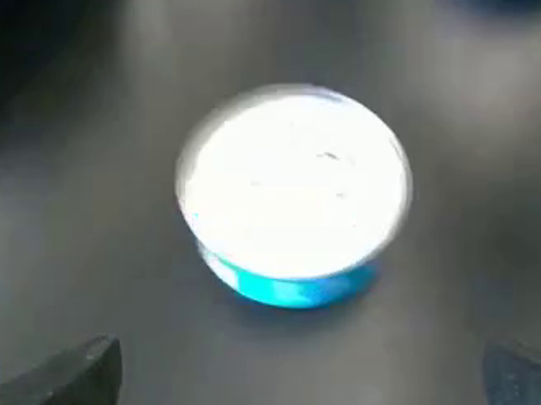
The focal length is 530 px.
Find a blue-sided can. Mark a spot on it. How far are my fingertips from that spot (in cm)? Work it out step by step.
Where the fingertips would meet: pixel (304, 357), depth ≈ 11.0 cm
Blue-sided can: pixel (294, 194), depth ≈ 19.6 cm
Forward = object depth - fingertip depth = 19.6 - 11.0 = 8.6 cm
Right of the fingertips ≈ 0.4 cm
Down from the fingertips ≈ -4.5 cm
Distance = √(forward² + right² + down²) = √(8.6² + 0.4² + (-4.5)²) = 9.7 cm
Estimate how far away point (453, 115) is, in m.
0.249
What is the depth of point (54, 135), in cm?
25.6
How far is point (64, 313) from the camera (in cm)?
21.9
